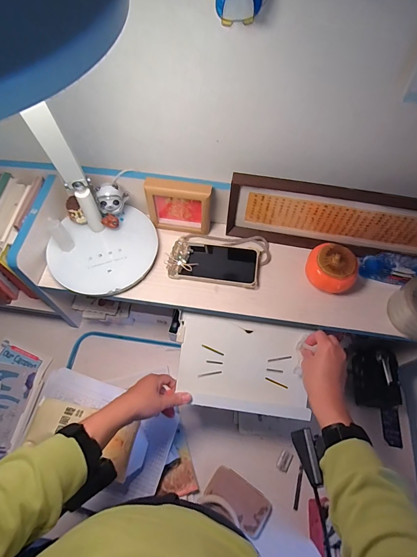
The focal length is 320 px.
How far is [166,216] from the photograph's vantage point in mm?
658

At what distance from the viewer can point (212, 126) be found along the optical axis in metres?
0.517

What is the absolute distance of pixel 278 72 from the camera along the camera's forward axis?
45.8 cm

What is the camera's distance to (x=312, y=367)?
0.501m

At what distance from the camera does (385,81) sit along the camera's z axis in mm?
460

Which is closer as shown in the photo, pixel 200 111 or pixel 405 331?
pixel 200 111

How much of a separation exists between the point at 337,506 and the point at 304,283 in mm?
353

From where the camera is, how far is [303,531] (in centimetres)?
60.5

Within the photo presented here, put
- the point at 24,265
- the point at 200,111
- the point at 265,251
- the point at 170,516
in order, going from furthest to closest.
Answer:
the point at 265,251 > the point at 24,265 > the point at 200,111 > the point at 170,516

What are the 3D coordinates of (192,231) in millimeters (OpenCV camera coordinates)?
(-32, -94, 643)

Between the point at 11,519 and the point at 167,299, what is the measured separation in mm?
359

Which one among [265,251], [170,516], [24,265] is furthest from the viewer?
[265,251]

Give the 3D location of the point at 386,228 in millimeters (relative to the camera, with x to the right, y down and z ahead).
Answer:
(319, -89, 576)

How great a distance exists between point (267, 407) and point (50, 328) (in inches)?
21.04

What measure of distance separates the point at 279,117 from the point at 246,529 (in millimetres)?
733

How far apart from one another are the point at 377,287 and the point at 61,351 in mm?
697

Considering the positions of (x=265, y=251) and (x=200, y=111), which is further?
(x=265, y=251)

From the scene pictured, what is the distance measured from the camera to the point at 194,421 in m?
0.694

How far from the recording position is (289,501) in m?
0.633

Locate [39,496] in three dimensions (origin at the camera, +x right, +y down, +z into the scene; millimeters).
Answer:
(-175, 227, 334)

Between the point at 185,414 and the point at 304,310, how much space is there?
34.8cm

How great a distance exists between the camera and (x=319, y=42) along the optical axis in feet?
1.411

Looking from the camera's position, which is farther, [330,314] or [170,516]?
[330,314]
